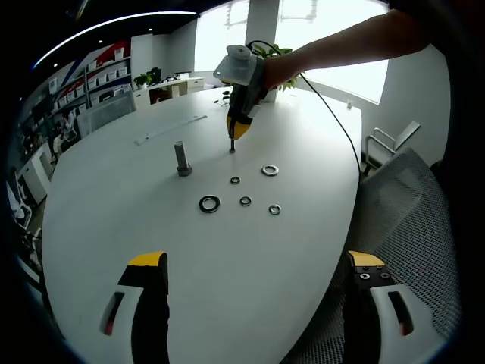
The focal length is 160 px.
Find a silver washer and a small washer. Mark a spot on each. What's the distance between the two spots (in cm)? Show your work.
Silver washer: at (275, 208), depth ~ 25.0 cm
Small washer: at (209, 197), depth ~ 25.7 cm
Gap across the image ~ 10.8 cm
Depth gap = 25.7 - 25.0 = 0.7 cm
Total distance = sqrt(gap across the image**2 + depth gap**2) = sqrt(10.8**2 + 0.7**2) = 10.8 cm
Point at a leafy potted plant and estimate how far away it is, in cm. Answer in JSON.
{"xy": [258, 51], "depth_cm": 63.9}
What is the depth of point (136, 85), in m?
1.89
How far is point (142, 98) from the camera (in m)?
1.75
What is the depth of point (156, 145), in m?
0.39
